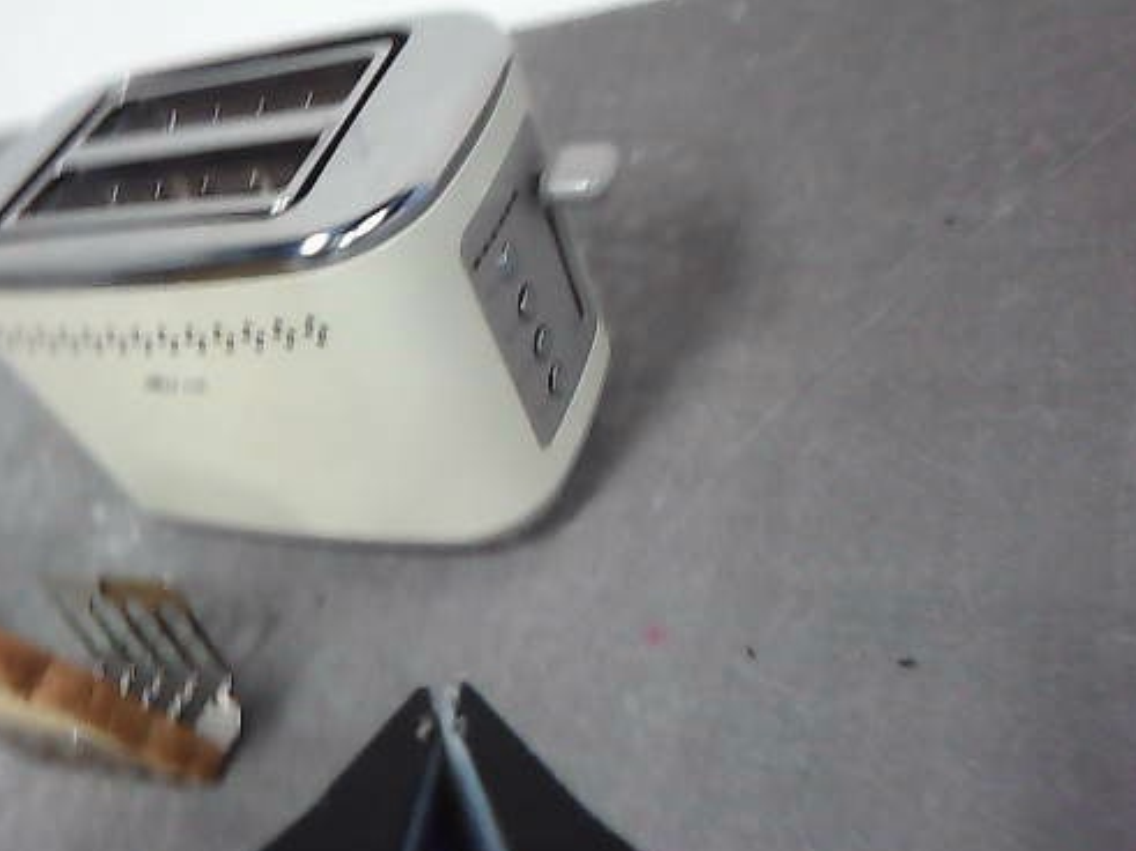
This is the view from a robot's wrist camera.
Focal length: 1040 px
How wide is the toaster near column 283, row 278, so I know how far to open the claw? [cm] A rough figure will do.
25 centimetres

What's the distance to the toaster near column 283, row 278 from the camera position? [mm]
347 millimetres

